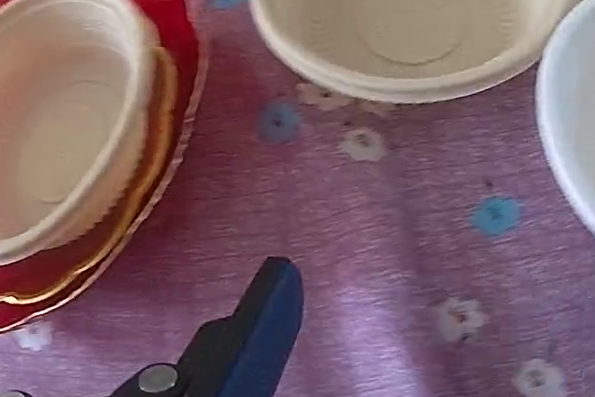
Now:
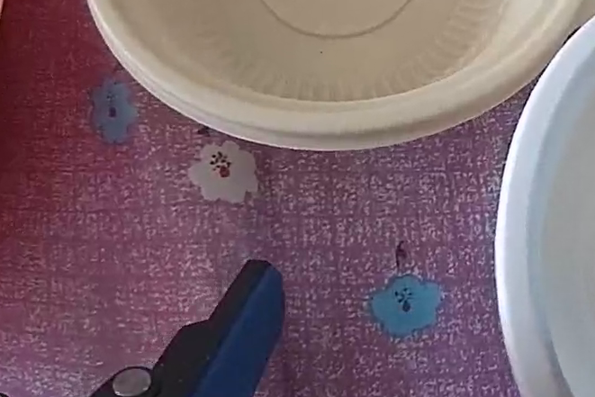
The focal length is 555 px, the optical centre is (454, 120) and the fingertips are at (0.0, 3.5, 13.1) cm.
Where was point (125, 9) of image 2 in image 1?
[298, 51]
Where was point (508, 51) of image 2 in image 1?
[526, 41]
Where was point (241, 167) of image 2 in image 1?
[376, 142]
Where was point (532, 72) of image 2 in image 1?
[540, 49]
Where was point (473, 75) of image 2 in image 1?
[510, 52]
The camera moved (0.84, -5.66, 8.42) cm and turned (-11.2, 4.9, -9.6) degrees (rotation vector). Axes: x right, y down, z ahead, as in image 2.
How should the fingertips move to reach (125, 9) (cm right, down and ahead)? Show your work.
Match in image 1: (298, 51)
Lens distortion: too large to triangulate
Depth by eye: about 11.7 cm
Right of the camera: about -8.1 cm
Down from the camera: about -2.7 cm
Offset = (right, down, depth) - fingertips = (-8.1, -2.7, 11.7) - (0.0, 3.5, 13.1) = (-8.1, -6.2, -1.4) cm
If I closed now, would that point be between the fingertips? no
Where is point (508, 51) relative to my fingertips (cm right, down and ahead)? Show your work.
Match in image 1: (526, 41)
Lens distortion: small
Without the rotation = (526, 41) rotated by (11.2, -4.9, 9.6) degrees = (502, -63)
Shift in y = -63 - 51 = -114 px
Pixels from centre = -63 - 120 = -183 px
Depth = (focal length * move down - pixels from centre * move ahead) / shift = (555 * (-5.66) - (-183) * 8.42) / (-114) = (-3141.3 - (-1540.86)) / (-114) = -1600.44 / (-114) = 14.0 cm
Right of the camera = (x - centre x) * depth / focal length = (508 - 454) * 14.0 / 555 = 1.4 cm
Down from the camera = (y - centre y) * depth / focal length = (51 - 120) * 14.0 / 555 = -1.7 cm
Offset = (right, down, depth) - fingertips = (1.4, -1.7, 14.0) - (0.0, 3.5, 13.1) = (1.4, -5.2, 0.9) cm
If I closed now, would that point be between the fingertips? no
